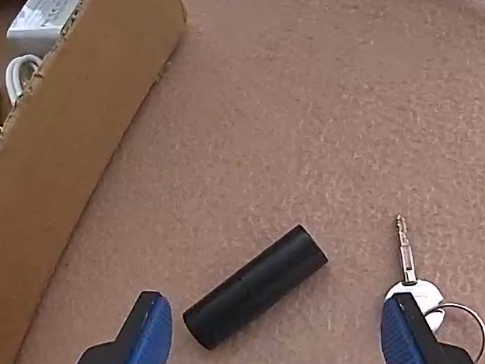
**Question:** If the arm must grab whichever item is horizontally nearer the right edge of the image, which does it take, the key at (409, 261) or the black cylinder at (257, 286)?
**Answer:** The key

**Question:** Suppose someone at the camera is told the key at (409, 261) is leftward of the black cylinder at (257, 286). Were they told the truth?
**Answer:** No

